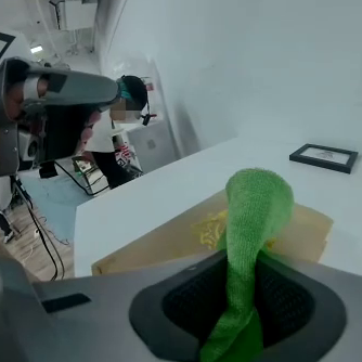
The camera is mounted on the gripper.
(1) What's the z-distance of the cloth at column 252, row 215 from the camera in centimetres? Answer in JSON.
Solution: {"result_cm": 8.9}
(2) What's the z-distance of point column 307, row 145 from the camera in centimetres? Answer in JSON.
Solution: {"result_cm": 35.8}
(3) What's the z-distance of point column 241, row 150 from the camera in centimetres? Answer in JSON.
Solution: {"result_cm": 49.9}
